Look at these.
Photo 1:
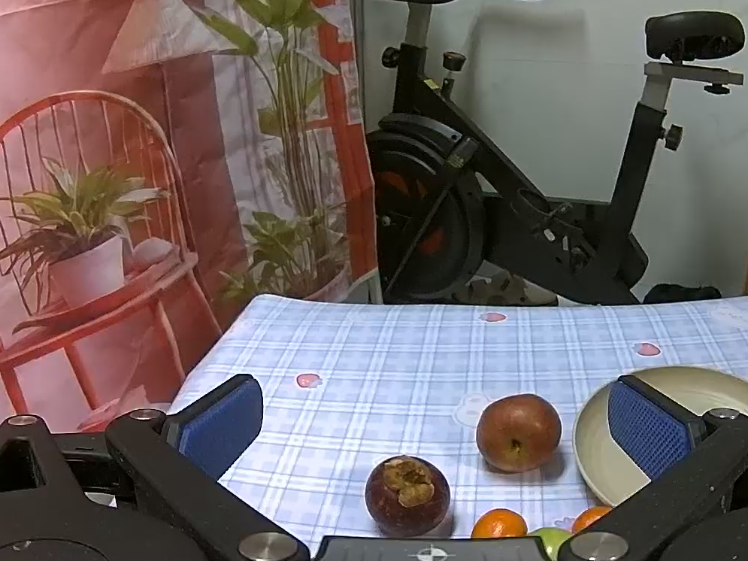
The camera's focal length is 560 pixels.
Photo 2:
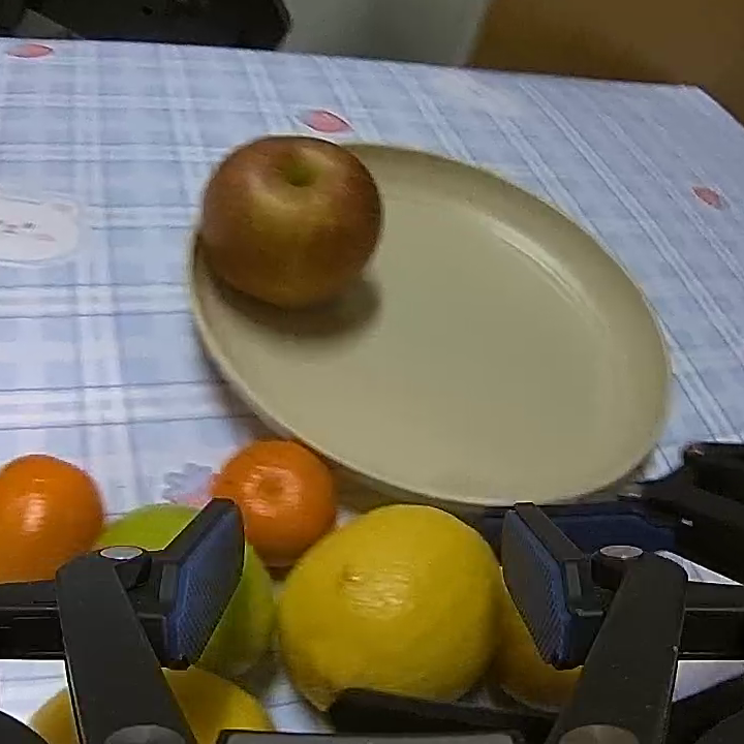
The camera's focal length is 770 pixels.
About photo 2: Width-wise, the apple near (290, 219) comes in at 6 cm.
